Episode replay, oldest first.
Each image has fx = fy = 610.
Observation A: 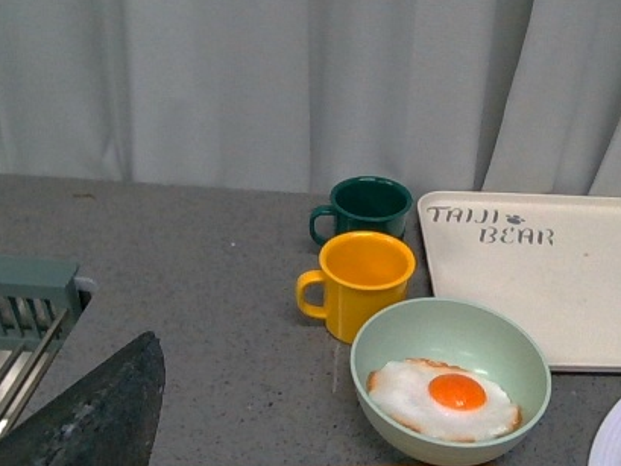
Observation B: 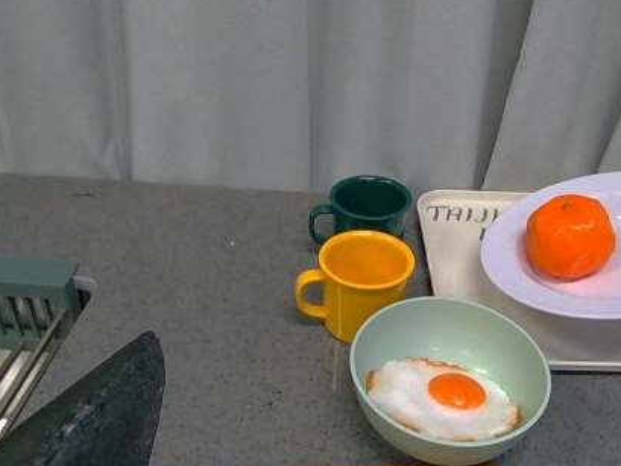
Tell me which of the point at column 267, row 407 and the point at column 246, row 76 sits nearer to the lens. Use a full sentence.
Comparing the point at column 267, row 407 with the point at column 246, row 76, the nearer to the camera is the point at column 267, row 407.
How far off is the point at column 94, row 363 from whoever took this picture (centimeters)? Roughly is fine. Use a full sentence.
From the viewpoint of this photo, the point at column 94, row 363 is 48 cm away.
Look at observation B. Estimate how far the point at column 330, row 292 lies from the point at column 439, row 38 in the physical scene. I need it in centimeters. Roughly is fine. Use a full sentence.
The direct distance between the point at column 439, row 38 and the point at column 330, row 292 works out to 29 cm.
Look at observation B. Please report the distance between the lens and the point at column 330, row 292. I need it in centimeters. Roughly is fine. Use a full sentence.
Along the camera's viewing axis, the point at column 330, row 292 is 48 cm out.
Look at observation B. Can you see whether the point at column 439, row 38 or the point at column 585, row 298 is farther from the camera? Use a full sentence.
Of the point at column 439, row 38 and the point at column 585, row 298, the camera is farther from the point at column 439, row 38.
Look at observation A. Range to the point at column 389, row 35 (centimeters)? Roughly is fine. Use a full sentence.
The distance between the camera and the point at column 389, row 35 comes out to 60 cm.
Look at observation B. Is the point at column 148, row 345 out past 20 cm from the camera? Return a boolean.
False
